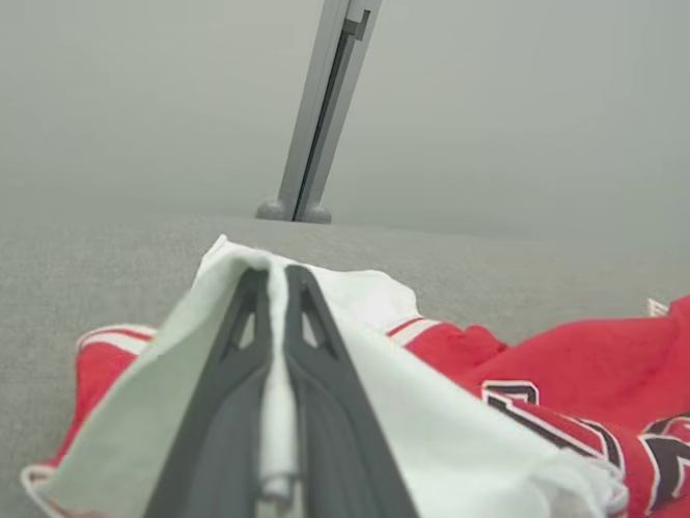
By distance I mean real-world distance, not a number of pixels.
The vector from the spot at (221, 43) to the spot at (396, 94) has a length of 23.3 cm.
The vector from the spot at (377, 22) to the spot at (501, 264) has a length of 34.4 cm.
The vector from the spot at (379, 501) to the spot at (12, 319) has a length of 23.3 cm.
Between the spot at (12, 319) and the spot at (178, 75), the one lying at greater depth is the spot at (178, 75).
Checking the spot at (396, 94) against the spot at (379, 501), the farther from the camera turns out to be the spot at (396, 94).
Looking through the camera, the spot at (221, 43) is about 55.8 cm away.
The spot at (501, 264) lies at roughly 43.4 cm from the camera.
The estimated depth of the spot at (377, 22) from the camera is 60.3 cm.
